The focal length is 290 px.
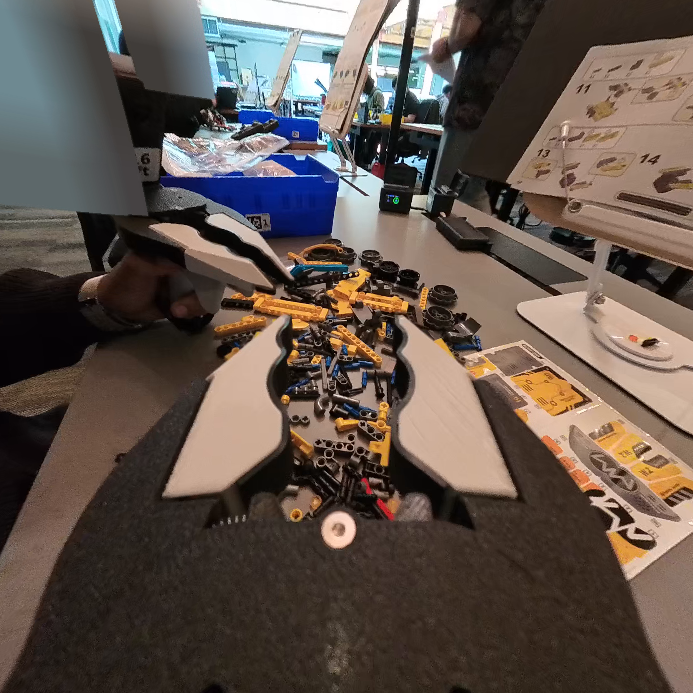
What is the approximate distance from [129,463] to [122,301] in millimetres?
265

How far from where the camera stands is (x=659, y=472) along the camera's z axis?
0.734ft

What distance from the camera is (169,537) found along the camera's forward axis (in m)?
0.054

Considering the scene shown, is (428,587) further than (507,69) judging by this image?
No

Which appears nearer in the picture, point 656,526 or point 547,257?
point 656,526

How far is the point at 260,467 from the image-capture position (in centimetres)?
6.6

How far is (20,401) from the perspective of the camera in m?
1.121

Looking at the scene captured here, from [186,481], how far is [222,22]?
739.5 cm

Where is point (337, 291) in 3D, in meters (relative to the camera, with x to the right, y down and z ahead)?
(-0.012, -0.071, 0.371)

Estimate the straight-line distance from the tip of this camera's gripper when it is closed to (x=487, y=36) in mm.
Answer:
1751

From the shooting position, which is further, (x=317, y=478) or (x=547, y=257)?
(x=547, y=257)

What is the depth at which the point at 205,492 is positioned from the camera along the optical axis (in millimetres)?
62

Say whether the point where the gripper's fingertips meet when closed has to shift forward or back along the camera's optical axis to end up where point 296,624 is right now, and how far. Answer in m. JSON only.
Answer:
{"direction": "back", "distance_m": 0.111}

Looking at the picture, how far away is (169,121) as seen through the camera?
3.792 ft

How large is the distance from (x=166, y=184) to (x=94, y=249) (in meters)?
0.830

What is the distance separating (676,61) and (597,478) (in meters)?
0.335

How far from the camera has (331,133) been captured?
3.852 feet

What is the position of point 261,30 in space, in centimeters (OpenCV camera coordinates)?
(-141.5, -525.4, 484.0)

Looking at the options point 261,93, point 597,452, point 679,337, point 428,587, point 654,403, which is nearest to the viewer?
point 428,587

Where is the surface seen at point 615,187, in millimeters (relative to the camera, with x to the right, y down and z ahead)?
(232, -137, 250)

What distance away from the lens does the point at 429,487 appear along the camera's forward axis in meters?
0.067

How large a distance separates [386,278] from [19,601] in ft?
1.382

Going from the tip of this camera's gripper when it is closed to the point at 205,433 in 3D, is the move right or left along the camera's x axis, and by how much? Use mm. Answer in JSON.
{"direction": "left", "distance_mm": 36}

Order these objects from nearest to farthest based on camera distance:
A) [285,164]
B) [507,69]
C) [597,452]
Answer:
[597,452] → [285,164] → [507,69]

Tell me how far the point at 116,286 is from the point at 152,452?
26.1 centimetres

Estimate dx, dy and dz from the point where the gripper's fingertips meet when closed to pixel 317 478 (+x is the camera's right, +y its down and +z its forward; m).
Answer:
(-0.020, 0.104, 0.046)

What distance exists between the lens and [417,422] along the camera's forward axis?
0.079m
